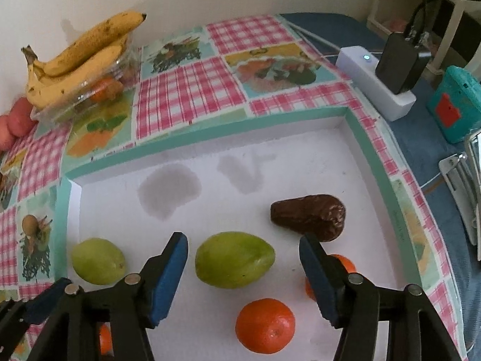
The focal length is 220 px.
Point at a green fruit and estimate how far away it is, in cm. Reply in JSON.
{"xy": [234, 260], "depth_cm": 12.4}
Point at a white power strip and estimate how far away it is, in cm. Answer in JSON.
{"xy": [374, 87], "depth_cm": 20.6}
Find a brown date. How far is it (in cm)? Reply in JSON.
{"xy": [309, 217], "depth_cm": 14.0}
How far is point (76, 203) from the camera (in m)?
0.18
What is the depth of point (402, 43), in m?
0.14
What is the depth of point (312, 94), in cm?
21.4
